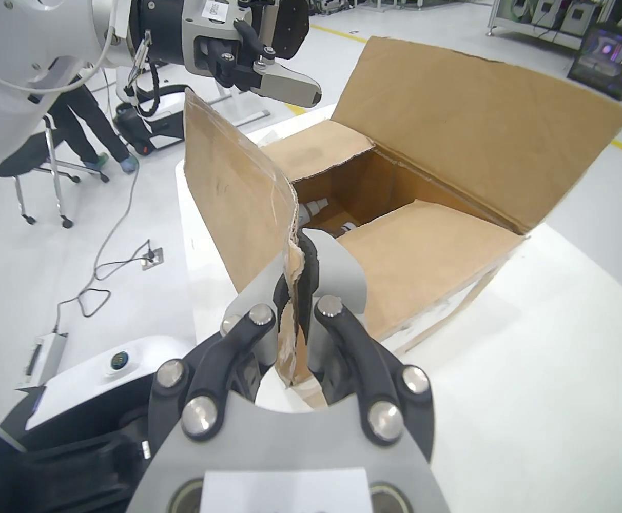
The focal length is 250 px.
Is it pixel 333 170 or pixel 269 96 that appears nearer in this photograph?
pixel 269 96

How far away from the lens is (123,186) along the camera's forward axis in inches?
67.46

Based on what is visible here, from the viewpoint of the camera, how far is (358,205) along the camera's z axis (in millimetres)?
409

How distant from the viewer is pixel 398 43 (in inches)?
11.57

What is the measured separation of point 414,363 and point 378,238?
0.17 metres

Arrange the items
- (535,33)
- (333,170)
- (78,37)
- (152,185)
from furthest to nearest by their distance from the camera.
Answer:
1. (535,33)
2. (152,185)
3. (333,170)
4. (78,37)

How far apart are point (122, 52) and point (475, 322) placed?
0.47 meters

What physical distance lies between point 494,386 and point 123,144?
243.4 cm

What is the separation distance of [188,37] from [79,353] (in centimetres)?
139.7

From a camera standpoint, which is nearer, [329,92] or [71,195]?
[71,195]

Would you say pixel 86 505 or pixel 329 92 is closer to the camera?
pixel 86 505

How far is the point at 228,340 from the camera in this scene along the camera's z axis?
0.07 meters

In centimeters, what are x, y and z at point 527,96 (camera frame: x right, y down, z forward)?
(18.4, -13.5, 19.8)

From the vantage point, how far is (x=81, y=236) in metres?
1.45

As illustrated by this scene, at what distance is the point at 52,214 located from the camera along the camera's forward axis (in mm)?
1613

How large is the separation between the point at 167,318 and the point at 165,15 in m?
1.15

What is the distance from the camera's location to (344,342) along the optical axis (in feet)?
0.25

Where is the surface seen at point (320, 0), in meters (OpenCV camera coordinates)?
(0.169, -4.384, 3.925)

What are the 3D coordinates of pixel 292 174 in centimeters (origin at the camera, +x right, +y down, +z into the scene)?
(-2.5, -9.9, 30.0)

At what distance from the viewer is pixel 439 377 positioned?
30.0 cm

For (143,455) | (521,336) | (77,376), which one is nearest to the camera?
(521,336)

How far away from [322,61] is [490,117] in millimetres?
3227

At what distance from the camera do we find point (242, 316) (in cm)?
8.7
